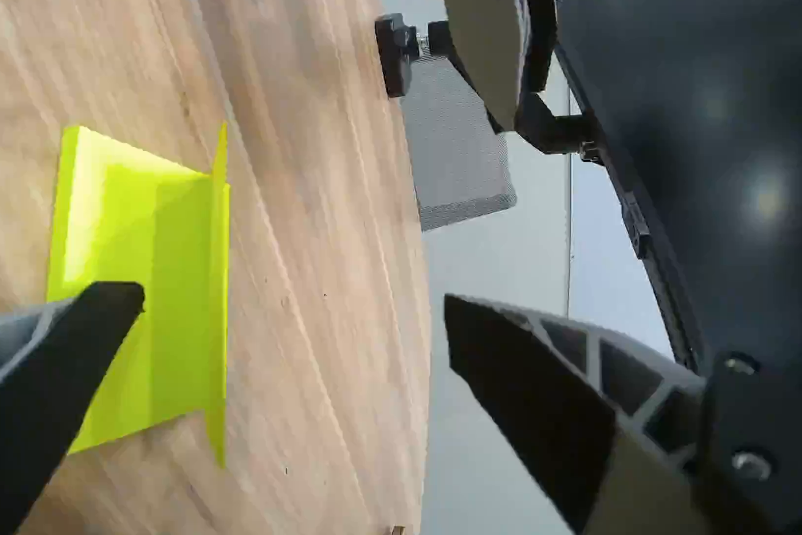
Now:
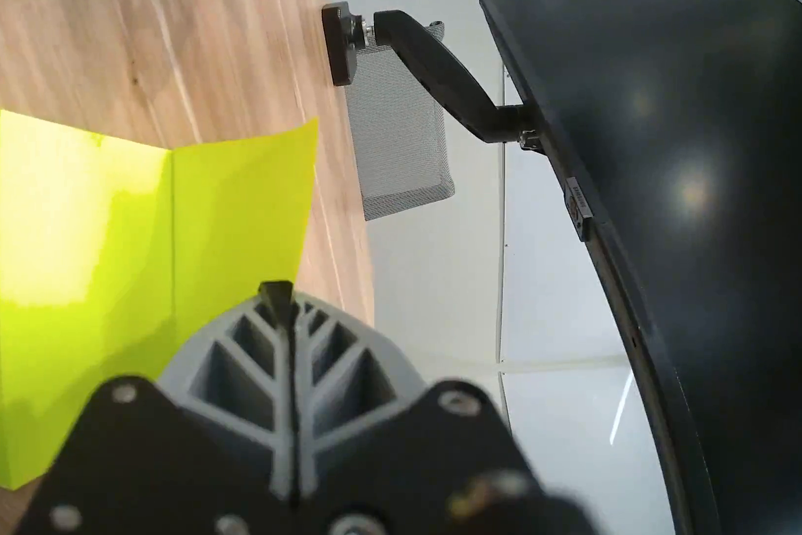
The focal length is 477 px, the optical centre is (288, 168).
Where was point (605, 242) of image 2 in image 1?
[661, 261]
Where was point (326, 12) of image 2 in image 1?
[379, 25]
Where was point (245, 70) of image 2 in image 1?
[294, 93]
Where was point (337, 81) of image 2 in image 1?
[392, 92]
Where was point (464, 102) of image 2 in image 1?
[522, 113]
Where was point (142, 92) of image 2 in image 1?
[193, 123]
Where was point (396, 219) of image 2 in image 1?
[456, 229]
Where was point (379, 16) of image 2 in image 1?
[433, 26]
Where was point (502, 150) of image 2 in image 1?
[566, 157]
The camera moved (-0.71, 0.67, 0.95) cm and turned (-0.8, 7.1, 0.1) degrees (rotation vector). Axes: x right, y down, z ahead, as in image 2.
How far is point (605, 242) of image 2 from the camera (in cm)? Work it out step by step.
Match in image 1: (661, 261)
Lens distortion: too large to triangulate
Depth ≈ 31.4 cm
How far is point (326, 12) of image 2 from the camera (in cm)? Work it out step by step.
Match in image 1: (379, 25)
Lens distortion: small
Without the rotation = (379, 25) rotated by (0.8, -7.1, -0.1) degrees = (319, 20)
Disparity in y = 20 - 12 = 8 px, too small to triangulate
Depth ≈ 57.8 cm
